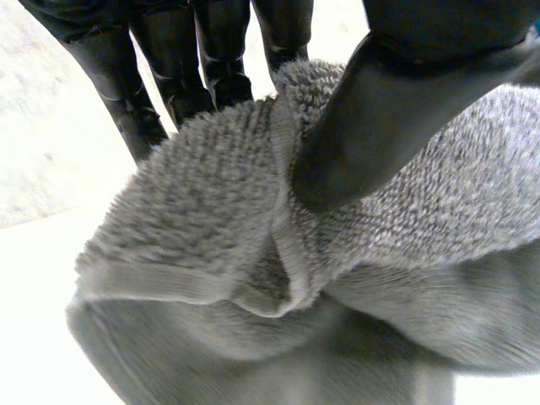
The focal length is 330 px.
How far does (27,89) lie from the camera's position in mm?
496

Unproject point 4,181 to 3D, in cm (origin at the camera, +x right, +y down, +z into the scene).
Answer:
(-41.3, -3.6, 50.9)

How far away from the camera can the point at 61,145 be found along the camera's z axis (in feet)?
1.76

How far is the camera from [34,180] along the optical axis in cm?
52.7

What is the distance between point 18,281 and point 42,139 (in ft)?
0.83

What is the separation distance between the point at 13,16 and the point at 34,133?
0.16m

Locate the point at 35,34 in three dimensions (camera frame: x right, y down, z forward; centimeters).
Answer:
(-34.8, -25.4, 48.6)

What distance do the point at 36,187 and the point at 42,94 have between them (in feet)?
0.48

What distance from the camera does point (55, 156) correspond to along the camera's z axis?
534 mm

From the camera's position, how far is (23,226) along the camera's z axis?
53.3cm

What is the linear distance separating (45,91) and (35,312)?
1.190 ft

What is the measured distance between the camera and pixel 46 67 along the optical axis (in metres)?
0.50

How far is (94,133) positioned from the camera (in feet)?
1.83

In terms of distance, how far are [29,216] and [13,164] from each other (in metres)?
0.09

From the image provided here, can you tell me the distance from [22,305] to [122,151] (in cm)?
32.8

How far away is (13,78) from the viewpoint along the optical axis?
0.49 meters

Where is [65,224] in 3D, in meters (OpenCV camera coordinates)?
(-0.330, 0.030, 0.527)

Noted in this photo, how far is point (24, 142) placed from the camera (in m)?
0.51
